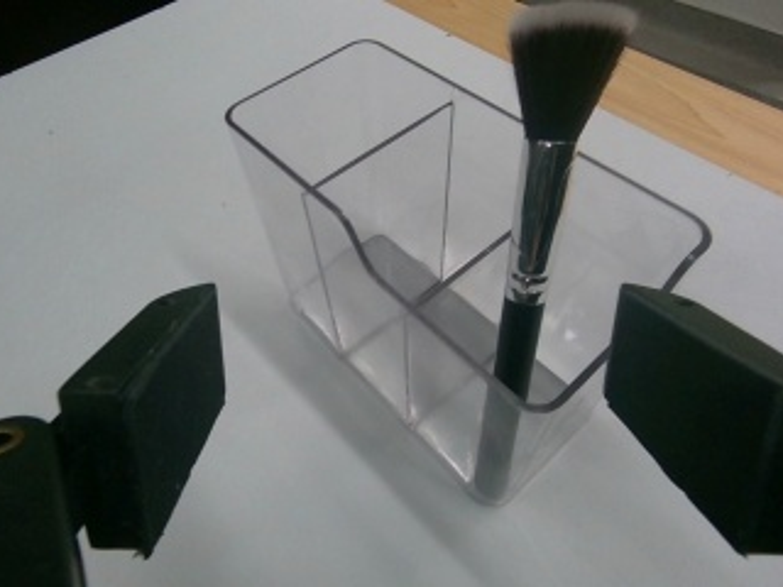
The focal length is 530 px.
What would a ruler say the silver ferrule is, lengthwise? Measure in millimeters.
43mm

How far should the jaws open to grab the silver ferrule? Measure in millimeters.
11mm

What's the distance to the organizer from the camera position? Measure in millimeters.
158mm

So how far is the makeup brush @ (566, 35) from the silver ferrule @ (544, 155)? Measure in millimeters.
28mm

